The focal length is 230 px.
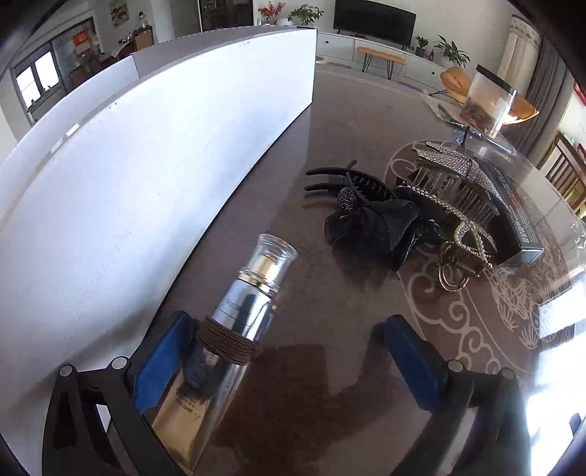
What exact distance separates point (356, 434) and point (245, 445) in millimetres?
57

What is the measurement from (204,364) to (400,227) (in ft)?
0.38

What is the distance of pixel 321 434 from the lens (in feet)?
0.28

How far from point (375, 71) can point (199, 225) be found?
2.72 meters

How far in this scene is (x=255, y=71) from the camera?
0.10 meters

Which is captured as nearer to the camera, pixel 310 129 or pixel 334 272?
pixel 334 272

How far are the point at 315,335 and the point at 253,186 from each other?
0.11 meters

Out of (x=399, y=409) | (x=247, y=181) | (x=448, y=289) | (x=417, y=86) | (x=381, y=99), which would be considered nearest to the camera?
(x=399, y=409)

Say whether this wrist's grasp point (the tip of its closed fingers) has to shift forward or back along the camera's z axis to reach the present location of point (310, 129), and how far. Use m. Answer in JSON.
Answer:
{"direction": "forward", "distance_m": 0.068}

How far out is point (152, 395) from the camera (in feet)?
0.20

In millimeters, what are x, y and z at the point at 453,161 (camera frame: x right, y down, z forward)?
(109, -61, 108)

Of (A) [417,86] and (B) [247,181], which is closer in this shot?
(B) [247,181]

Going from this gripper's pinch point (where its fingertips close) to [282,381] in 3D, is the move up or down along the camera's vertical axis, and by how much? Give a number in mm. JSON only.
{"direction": "down", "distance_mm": 29}

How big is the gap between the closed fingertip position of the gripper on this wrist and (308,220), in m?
0.06

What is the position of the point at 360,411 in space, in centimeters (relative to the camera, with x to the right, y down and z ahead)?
(3.8, 8.1, 9.1)

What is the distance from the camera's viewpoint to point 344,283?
125 mm

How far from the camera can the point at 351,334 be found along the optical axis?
0.364ft

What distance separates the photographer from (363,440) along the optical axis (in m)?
0.08

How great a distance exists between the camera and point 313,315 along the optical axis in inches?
4.58

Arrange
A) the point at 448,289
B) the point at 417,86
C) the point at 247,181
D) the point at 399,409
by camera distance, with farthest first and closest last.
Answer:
the point at 417,86 > the point at 247,181 > the point at 448,289 > the point at 399,409

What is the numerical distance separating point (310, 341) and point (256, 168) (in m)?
0.13

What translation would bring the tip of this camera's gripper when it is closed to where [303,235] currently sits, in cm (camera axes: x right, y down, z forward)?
(1.0, -4.6, 0.9)

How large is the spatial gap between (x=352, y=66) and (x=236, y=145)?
2.70 metres

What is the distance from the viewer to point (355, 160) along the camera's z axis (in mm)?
177

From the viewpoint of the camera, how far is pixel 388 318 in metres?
0.11

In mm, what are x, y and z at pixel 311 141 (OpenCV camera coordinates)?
(23, -104, 189)

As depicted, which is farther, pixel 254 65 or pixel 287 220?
pixel 287 220
